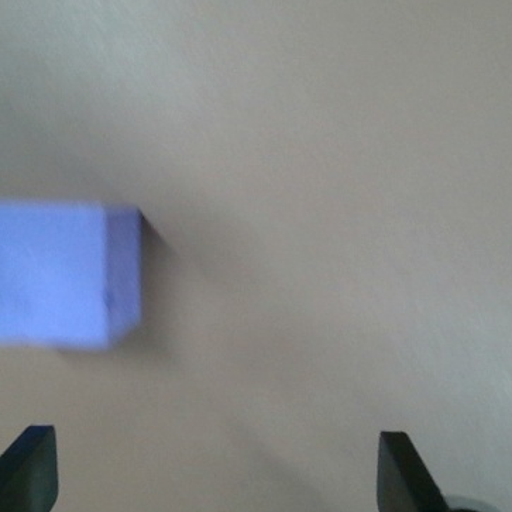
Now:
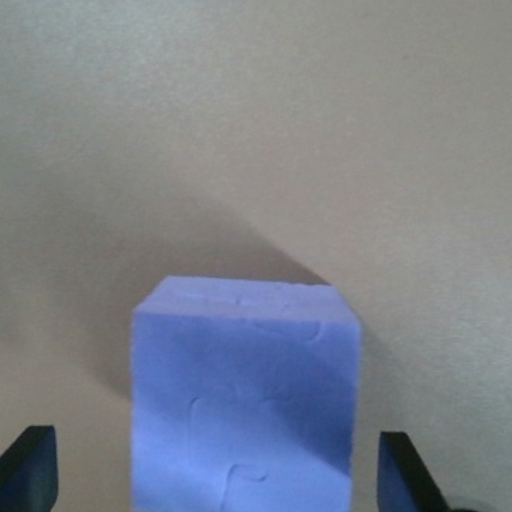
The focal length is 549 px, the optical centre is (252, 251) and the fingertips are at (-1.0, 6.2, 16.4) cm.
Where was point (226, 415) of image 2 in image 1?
[23, 270]
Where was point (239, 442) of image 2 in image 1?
[32, 286]
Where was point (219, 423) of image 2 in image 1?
[19, 276]
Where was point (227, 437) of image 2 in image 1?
[25, 285]
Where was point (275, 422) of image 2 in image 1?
[54, 272]
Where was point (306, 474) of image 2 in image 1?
[75, 304]
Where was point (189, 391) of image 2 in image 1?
[0, 258]
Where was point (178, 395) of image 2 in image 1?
out of view
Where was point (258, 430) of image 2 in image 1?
[43, 278]
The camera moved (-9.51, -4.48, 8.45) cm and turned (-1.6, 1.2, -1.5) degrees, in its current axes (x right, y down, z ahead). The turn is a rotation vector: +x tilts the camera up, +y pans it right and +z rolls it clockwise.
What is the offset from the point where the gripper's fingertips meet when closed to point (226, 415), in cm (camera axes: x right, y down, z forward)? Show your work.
Same point in image 1: (23, 270)
Lens distortion: small
Corrected for the turn = (23, 270) rotated by (1.6, -1.2, 1.5) degrees = (9, 249)
Parallax in x = 9 − 226 = -217 px
Pixels from centre = 9 − 252 = -243 px
Depth = (focal length × move right − pixels from centre × move ahead) ÷ parallax = (549 × (-9.51) − (-243) × 8.45) ÷ (-217) = (-5220.99 − (-2053.35)) ÷ (-217) = -3167.64 ÷ (-217) = 14.6 cm
Right of the camera = (x − centre x) × depth ÷ focal length = (226 − 252) × 14.6 ÷ 549 = -0.7 cm
Down from the camera = (y − centre y) × depth ÷ focal length = (415 − 251) × 14.6 ÷ 549 = 4.4 cm
From the fingertips = (right, down, depth) − fingertips = (-0.7, 4.4, 14.6) − (-1.0, 6.2, 16.4) = (0.3, -1.8, -1.8) cm
Between the fingers? no
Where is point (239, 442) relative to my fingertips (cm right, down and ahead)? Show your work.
Same point in image 1: (32, 286)
Lens distortion: small
Corrected for the turn = (32, 286) rotated by (1.6, -1.2, 1.5) degrees = (18, 265)
Parallax in x = 18 − 239 = -221 px
Pixels from centre = 18 − 252 = -234 px
Depth = (focal length × move right − pixels from centre × move ahead) ÷ parallax = (549 × (-9.51) − (-234) × 8.45) ÷ (-221) = (-5220.99 − (-1977.3)) ÷ (-221) = -3243.69 ÷ (-221) = 14.7 cm
Right of the camera = (x − centre x) × depth ÷ focal length = (239 − 252) × 14.7 ÷ 549 = -0.3 cm
Down from the camera = (y − centre y) × depth ÷ focal length = (442 − 251) × 14.7 ÷ 549 = 5.1 cm
From the fingertips = (right, down, depth) − fingertips = (-0.3, 5.1, 14.7) − (-1.0, 6.2, 16.4) = (0.7, -1.1, -1.7) cm
Between the fingers? maybe
